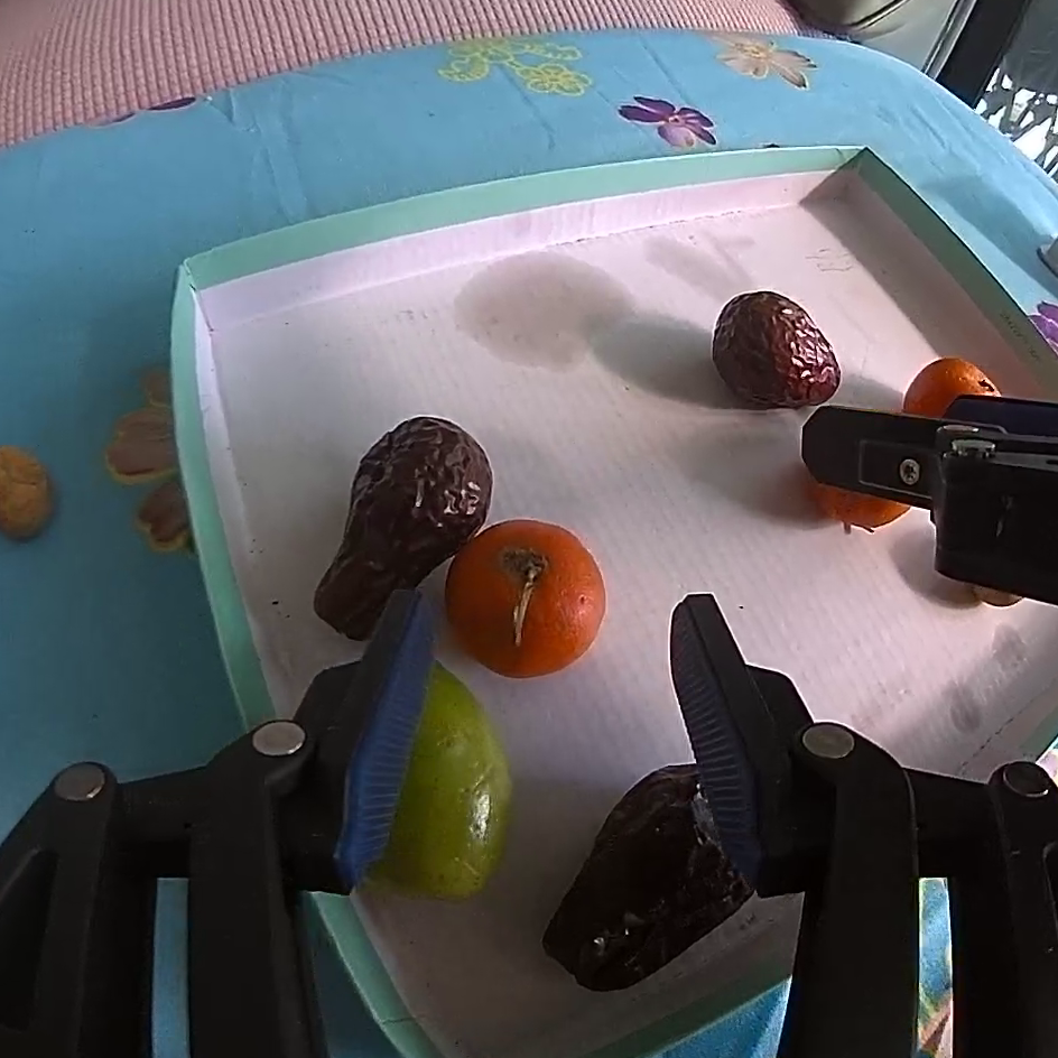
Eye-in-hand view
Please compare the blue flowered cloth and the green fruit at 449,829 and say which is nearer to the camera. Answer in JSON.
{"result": "green fruit"}
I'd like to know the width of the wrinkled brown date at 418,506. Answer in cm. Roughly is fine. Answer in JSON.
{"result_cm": 3}
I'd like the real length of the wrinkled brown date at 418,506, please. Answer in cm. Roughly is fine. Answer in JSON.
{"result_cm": 5}
